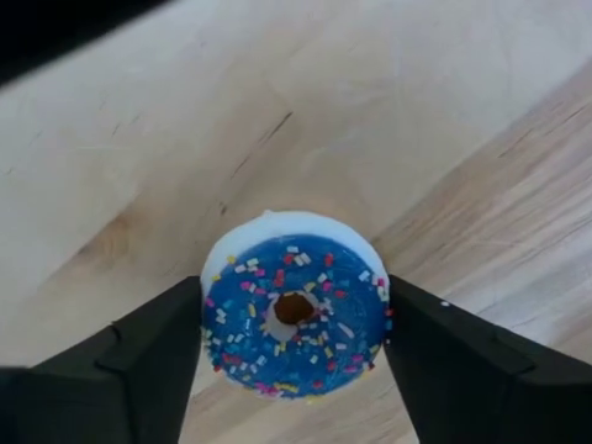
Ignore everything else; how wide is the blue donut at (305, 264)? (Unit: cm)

~4.4 cm.

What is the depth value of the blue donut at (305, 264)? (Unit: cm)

~9.3 cm.

